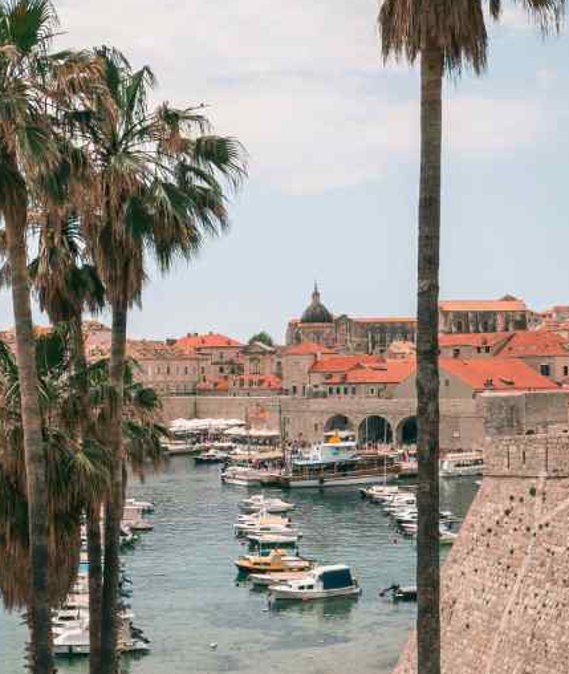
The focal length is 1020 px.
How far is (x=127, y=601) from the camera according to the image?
42153 millimetres

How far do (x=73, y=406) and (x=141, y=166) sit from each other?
10.1ft

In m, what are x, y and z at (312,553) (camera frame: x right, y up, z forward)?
(1.44, -11.30, 52.90)

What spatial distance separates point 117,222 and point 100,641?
17.2 feet

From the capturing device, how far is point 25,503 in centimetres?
1154

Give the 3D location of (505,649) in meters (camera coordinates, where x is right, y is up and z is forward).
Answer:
(4.57, -6.46, 20.97)

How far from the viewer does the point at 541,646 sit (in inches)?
783

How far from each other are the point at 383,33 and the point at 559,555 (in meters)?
14.5

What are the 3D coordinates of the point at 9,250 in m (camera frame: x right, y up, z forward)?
(-2.80, 0.88, 10.43)

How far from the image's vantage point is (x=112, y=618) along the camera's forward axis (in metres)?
12.8

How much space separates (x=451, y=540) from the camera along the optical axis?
53171mm

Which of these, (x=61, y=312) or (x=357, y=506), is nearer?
(x=61, y=312)

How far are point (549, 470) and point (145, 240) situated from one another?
13078mm

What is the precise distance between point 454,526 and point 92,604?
48.2 m

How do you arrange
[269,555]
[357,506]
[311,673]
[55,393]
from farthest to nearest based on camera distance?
[357,506], [269,555], [311,673], [55,393]

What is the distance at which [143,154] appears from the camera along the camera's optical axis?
42.1ft

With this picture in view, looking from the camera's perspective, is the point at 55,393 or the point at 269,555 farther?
the point at 269,555

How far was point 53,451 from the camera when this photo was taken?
11516 millimetres

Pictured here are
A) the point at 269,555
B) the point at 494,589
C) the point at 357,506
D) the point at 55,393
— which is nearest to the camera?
the point at 55,393

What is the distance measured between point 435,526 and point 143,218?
572 cm

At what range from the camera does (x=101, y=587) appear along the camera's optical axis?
12.9 metres

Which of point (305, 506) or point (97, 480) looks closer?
point (97, 480)

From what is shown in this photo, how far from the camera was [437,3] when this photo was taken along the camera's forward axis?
9.17m
